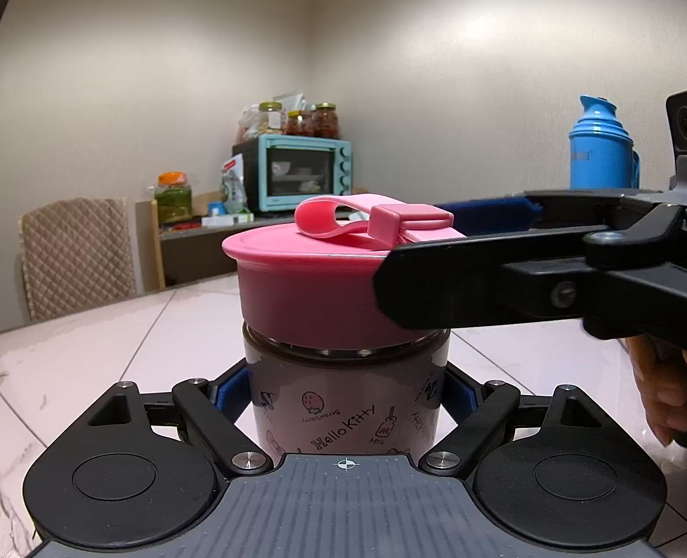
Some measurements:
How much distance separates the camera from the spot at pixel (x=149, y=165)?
104.3 centimetres
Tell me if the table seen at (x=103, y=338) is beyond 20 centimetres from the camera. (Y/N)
Y
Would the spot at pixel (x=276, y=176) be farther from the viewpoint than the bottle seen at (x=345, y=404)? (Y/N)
Y
